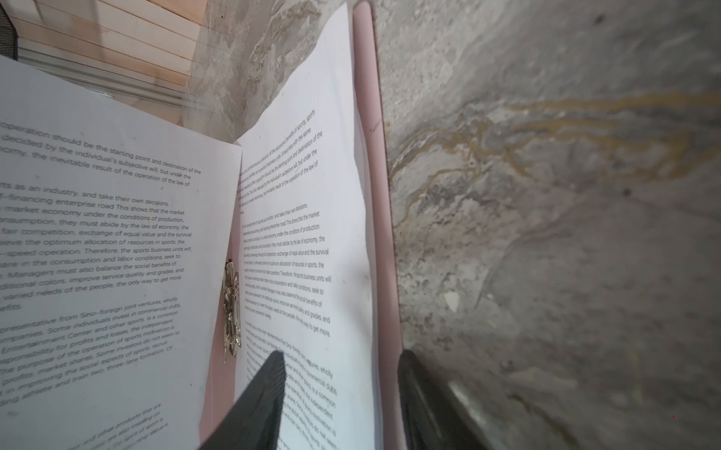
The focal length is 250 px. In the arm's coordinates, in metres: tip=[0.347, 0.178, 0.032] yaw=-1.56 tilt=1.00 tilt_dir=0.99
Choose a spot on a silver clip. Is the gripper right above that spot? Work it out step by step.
Silver clip: at (231, 305)
Where the gripper would land: (373, 350)
Gap right in the picture ≈ -0.192 m
Gap up in the picture ≈ -0.024 m (measured parallel to the ground, though from here the point appears above the landing spot)
Picture right, in the arm's axes = (cos(yaw), sin(yaw)) = (cos(-1.56), sin(-1.56)) = (0.011, -1.000)
Picture up, in the arm's axes = (-sin(yaw), cos(yaw)) = (1.000, 0.011)
Move = gap right × picture right + gap up × picture up = -0.192 × (0.011, -1.000) + (-0.024) × (1.000, 0.011) = (-0.026, 0.192) m
New position = tip + move = (0.347, 0.178) + (-0.026, 0.192) = (0.321, 0.370) m
Distance to move = √((-0.026)² + 0.192²) = 0.194 m
Lined up (within 0.02 m)? 0.194 ≥ 0.02, so no
